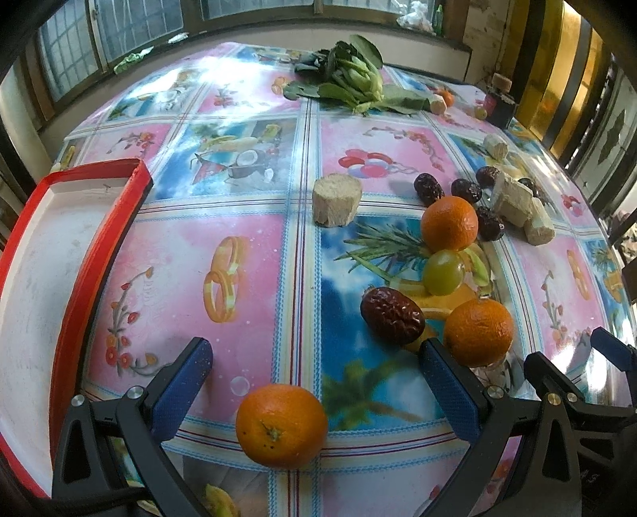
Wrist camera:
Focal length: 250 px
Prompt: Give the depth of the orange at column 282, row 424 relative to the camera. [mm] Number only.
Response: 64

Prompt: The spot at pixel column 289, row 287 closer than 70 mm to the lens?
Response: No

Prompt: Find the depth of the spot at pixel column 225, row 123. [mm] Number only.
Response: 206

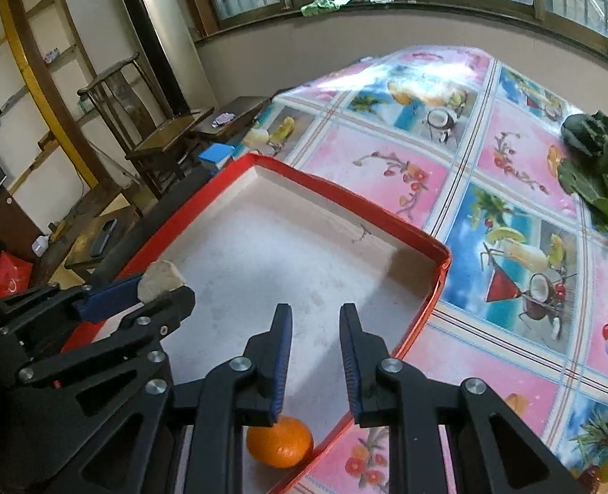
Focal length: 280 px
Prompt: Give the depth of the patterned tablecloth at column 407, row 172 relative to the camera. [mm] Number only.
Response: 217

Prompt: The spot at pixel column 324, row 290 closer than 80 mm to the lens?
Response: No

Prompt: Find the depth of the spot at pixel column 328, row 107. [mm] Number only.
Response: 259

